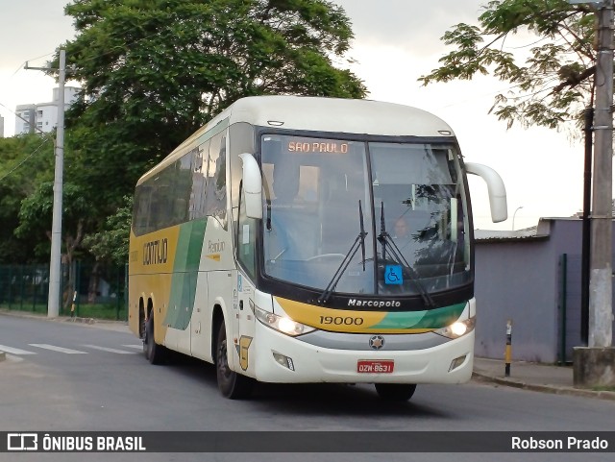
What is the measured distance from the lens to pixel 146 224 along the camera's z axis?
2117 centimetres

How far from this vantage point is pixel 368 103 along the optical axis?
13.4 m

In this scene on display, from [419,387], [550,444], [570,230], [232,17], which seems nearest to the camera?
[550,444]

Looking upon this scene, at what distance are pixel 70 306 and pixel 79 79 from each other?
9826 millimetres

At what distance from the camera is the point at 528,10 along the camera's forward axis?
16.9 m

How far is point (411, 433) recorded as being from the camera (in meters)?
10.9

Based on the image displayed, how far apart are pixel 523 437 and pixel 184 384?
649cm

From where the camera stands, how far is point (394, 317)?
38.7 ft

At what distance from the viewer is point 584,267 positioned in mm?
18766

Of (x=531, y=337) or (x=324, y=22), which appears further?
(x=324, y=22)

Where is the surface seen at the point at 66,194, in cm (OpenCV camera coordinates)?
(-1054, -160, 4594)

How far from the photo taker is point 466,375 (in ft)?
40.2

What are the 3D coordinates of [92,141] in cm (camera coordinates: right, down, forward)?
(-780, -325, 3812)

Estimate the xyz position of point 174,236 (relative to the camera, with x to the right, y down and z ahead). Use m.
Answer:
(-2.27, 0.10, 17.86)

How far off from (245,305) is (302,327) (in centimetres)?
105

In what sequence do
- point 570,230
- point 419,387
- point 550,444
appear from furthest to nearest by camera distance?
point 570,230
point 419,387
point 550,444

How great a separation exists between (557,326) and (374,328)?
31.5ft

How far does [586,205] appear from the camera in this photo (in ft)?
61.6

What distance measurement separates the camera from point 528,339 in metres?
21.2

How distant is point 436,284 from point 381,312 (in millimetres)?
817

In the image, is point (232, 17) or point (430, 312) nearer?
point (430, 312)

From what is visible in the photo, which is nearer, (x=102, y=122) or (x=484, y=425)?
(x=484, y=425)

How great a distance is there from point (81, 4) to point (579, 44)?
2741 cm
